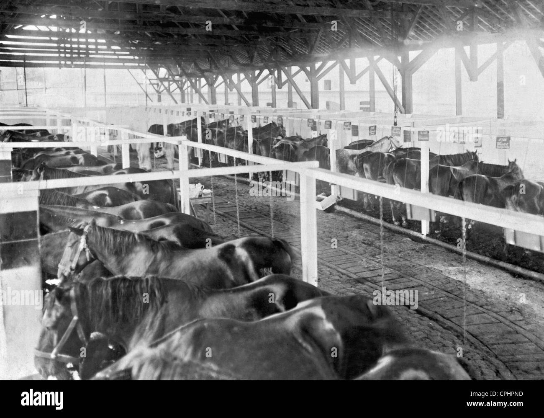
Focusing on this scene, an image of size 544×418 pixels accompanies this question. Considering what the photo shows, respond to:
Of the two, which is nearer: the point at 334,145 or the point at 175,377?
the point at 175,377

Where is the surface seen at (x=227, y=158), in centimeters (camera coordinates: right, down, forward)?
(-138, -157, 1736)

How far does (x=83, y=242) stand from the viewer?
123 inches

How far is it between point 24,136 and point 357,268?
28.7ft

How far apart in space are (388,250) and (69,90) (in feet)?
114

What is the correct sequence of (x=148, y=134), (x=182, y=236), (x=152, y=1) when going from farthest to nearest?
(x=152, y=1) → (x=148, y=134) → (x=182, y=236)

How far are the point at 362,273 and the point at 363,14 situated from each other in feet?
24.4

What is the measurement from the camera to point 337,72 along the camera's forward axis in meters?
37.6

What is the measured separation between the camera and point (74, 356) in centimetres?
255

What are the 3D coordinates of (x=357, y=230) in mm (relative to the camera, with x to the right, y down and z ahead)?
(1501, 371, 9797)

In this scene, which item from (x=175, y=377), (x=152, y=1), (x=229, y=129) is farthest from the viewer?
(x=229, y=129)

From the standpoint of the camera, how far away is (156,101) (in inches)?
1554

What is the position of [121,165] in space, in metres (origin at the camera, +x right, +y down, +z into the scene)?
(-2.10, -0.61, 7.79)

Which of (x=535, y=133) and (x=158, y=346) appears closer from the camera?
(x=158, y=346)

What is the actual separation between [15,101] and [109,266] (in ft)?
143

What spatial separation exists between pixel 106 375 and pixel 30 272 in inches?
30.8

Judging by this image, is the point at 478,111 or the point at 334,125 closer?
the point at 334,125

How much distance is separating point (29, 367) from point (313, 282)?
1545mm

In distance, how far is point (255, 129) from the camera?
752 inches

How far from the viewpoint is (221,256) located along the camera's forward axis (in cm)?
326

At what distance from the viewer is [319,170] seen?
3.04m

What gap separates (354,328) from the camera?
2.22m

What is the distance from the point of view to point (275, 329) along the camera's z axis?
2.18 meters
